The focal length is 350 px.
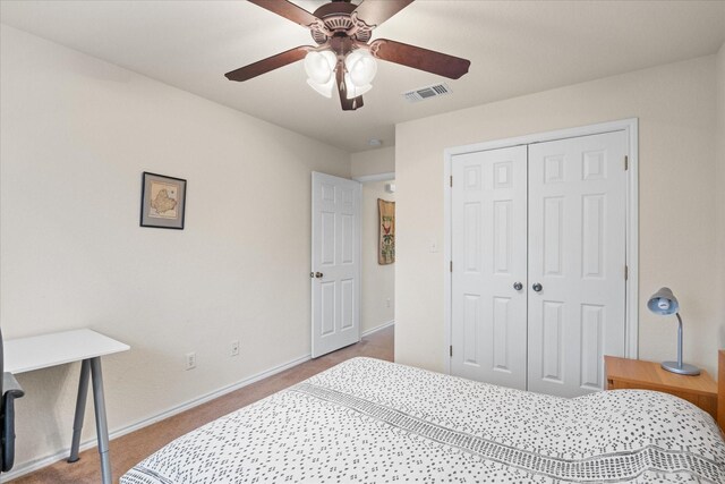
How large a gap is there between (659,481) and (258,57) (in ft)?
8.58

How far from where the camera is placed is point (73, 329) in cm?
213

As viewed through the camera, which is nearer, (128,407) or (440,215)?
(128,407)

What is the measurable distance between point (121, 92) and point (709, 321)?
4020 mm

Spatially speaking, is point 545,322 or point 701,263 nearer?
point 701,263

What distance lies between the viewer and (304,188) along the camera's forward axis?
12.5ft

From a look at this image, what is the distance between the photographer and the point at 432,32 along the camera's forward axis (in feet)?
6.35

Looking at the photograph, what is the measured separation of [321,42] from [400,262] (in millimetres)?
2104

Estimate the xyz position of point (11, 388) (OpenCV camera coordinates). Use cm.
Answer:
(-135, 56, 136)

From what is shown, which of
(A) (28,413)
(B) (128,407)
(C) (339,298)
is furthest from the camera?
(C) (339,298)

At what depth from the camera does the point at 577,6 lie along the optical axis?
1.72 m

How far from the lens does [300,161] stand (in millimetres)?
3775

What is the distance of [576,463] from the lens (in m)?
1.14

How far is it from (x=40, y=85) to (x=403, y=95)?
2309mm

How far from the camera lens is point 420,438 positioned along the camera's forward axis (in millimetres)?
1290

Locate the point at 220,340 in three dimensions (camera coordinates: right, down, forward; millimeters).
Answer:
(-1203, 834, 2986)

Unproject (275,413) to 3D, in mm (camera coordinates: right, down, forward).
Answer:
(-353, 697, 1438)

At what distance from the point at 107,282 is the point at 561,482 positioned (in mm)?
2613

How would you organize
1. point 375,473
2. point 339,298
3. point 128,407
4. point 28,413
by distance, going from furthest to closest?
point 339,298 > point 128,407 > point 28,413 > point 375,473

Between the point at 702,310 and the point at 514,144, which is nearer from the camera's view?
the point at 702,310

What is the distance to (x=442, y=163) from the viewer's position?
10.3 ft

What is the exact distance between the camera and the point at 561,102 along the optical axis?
2637 millimetres

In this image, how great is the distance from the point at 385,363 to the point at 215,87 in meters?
2.32
